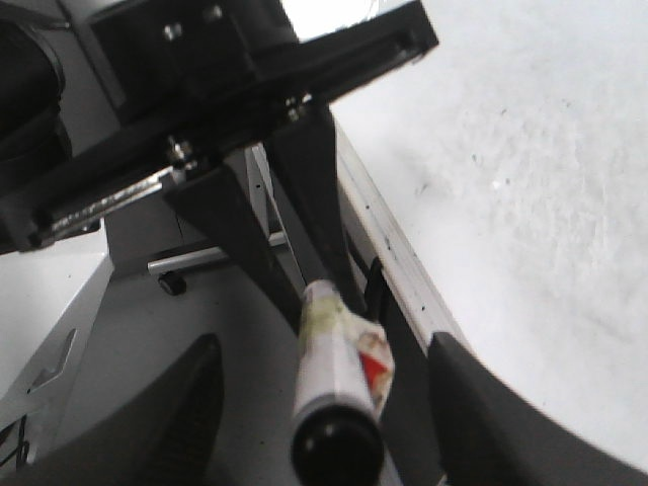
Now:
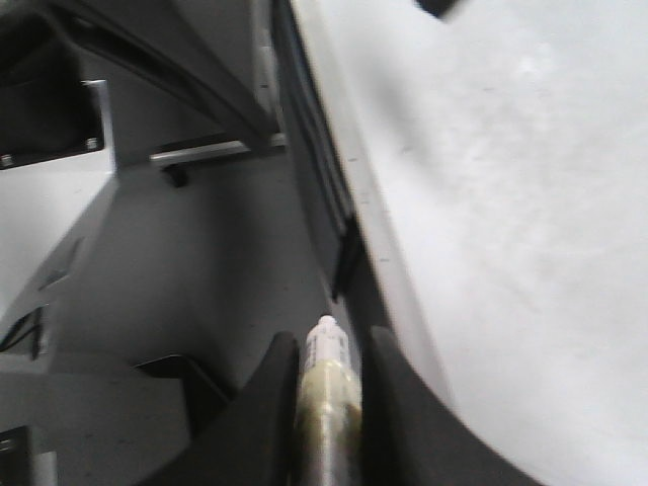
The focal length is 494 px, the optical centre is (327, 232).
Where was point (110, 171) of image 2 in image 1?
[106, 252]
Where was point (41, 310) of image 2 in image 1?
[26, 421]
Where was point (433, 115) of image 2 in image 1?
[452, 148]
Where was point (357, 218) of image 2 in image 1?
[381, 265]
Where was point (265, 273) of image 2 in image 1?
[270, 378]
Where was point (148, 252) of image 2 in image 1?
[144, 365]
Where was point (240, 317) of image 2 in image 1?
[245, 430]
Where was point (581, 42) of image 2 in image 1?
[603, 47]
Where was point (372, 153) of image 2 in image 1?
[389, 197]
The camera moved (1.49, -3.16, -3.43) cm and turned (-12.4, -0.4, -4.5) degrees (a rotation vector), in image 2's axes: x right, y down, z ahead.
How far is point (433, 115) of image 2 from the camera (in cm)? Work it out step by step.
In image 1: (452, 148)
Lens distortion: small
Corrected for the turn = (452, 148) rotated by (12.4, 0.4, 4.5) degrees = (474, 43)
Parallax in y = 43 − 115 = -72 px
Pixels from centre = 43 − 232 = -189 px
Depth = (focal length × move down − pixels from centre × move ahead) ÷ parallax = (494 × (-3.16) − (-189) × (-3.43)) ÷ (-72) = (-1561.04 − 648.27) ÷ (-72) = -2209.31 ÷ (-72) = 30.7 cm
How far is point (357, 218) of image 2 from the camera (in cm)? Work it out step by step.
In image 1: (381, 265)
Lens distortion: small
Corrected for the turn = (381, 265) rotated by (12.4, 0.4, 4.5) degrees = (386, 162)
Parallax in y = 162 − 218 = -56 px
Pixels from centre = 162 − 232 = -70 px
Depth = (focal length × move down − pixels from centre × move ahead) ÷ parallax = (494 × (-3.16) − (-70) × (-3.43)) ÷ (-56) = (-1561.04 − 240.1) ÷ (-56) = -1801.14 ÷ (-56) = 32.2 cm
